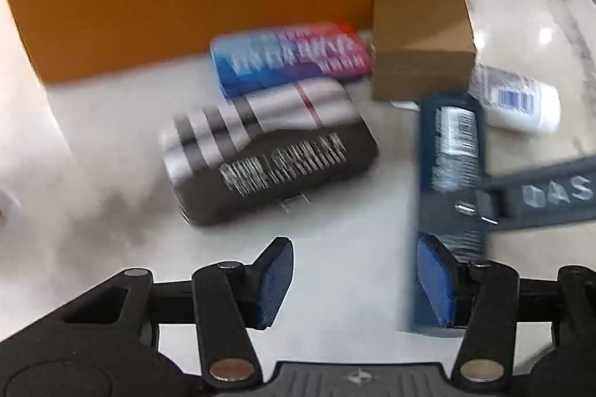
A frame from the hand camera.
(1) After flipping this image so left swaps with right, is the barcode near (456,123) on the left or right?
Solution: left
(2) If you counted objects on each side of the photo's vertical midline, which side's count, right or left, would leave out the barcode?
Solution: left
